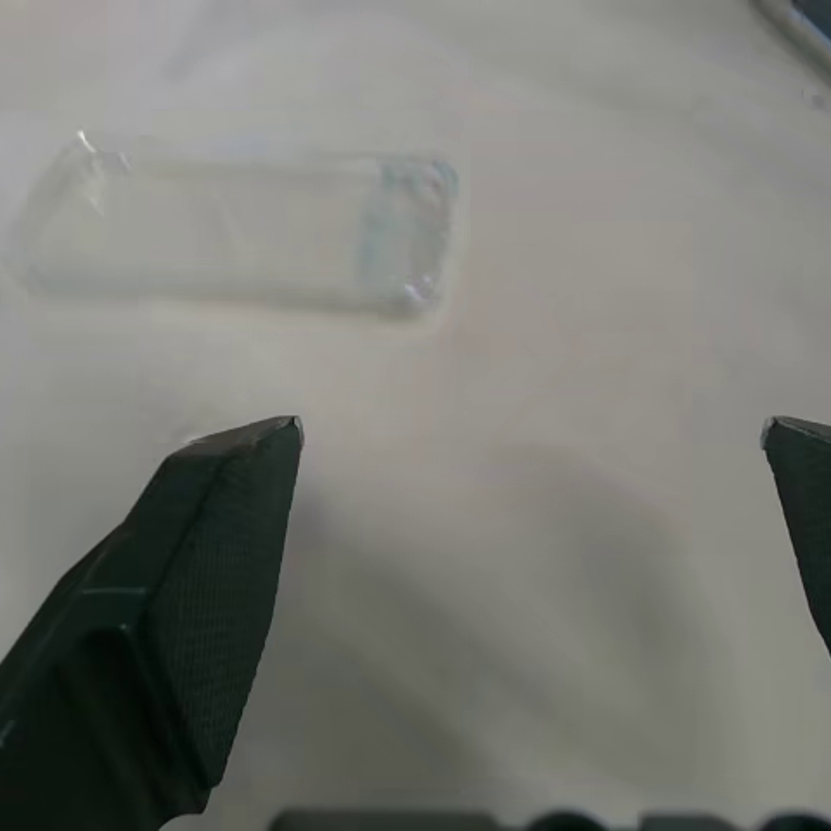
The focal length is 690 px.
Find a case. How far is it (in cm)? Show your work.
Position in the image: (236, 227)
Endpoints: (21, 210), (449, 239)
Span in the image = √((449 − 21)² + (239 − 210)²) = 429 px
Actual span ≈ 11.9 cm
Distance from the camera = focal length × actual span ÷ span in the image = 690 × 11.9 ÷ 429 = 19.1 cm
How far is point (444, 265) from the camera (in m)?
0.18
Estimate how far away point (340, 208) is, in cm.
19.3
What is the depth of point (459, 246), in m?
0.19
